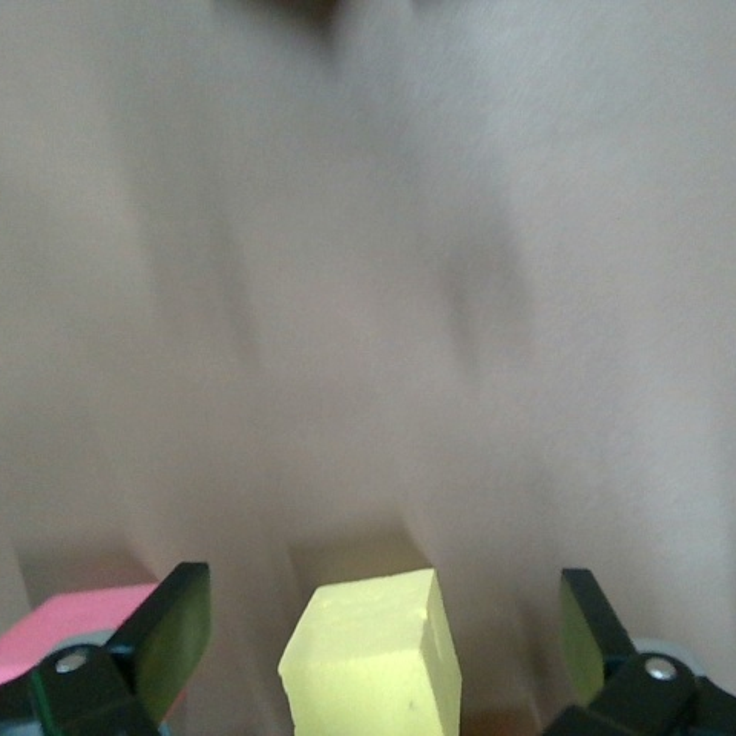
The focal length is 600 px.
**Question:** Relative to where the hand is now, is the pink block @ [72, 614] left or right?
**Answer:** Left, judging by the image.

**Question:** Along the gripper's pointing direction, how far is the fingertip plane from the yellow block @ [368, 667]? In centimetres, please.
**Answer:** 5 cm forward.

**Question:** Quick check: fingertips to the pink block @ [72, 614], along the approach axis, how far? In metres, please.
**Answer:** 0.11 m along the approach axis.

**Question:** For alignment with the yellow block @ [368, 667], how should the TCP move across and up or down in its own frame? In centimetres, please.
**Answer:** It's 1 cm left and 5 cm down in the gripper's frame.

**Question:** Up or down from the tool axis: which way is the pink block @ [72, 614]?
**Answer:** For pointing at the pink block @ [72, 614], the required vertical shift in the gripper's frame is down.

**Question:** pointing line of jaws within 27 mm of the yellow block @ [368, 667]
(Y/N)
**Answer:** N

